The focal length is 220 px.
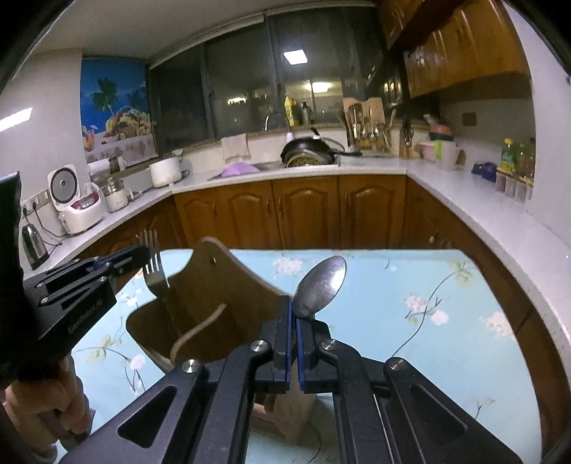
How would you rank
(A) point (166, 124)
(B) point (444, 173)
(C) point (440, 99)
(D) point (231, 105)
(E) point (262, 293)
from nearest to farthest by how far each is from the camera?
(E) point (262, 293)
(B) point (444, 173)
(C) point (440, 99)
(D) point (231, 105)
(A) point (166, 124)

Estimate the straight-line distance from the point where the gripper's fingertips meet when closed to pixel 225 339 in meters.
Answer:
0.065

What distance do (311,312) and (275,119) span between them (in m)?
1.680

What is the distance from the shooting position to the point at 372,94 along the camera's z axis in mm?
1306

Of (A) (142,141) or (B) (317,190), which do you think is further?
(A) (142,141)

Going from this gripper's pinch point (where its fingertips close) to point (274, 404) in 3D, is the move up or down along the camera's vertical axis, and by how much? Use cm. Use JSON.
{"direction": "down", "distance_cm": 4.4}

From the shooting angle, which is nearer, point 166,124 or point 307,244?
point 307,244

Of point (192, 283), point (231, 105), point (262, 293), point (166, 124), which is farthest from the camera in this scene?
point (166, 124)

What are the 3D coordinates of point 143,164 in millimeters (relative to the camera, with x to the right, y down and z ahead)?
(-1297, -718, 1542)

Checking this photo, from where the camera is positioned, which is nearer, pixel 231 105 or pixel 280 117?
pixel 280 117

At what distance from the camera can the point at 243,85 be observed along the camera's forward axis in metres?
1.475

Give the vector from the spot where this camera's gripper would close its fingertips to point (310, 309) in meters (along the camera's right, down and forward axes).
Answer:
(0.009, -0.005, -0.026)

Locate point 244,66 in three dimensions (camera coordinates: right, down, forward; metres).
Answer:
(-0.385, -1.524, 1.384)

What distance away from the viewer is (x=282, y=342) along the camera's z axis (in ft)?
0.276

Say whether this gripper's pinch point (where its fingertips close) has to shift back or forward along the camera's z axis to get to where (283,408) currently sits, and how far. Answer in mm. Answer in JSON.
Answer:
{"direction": "back", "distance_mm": 27}

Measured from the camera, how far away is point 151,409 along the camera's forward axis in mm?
44

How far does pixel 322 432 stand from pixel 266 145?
66.32 inches

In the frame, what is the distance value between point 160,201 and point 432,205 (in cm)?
143.6

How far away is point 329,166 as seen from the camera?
1.083 meters

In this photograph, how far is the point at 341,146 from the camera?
1176 mm

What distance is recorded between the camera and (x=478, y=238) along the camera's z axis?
0.376 meters

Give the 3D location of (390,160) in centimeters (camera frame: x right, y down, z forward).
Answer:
(60.8, -51.1, 115.8)

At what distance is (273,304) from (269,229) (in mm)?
1140

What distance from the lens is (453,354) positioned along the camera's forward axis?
0.631 ft

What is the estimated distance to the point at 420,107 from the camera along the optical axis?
1235 millimetres

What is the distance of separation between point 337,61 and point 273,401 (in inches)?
76.11

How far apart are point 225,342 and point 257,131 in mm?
1676
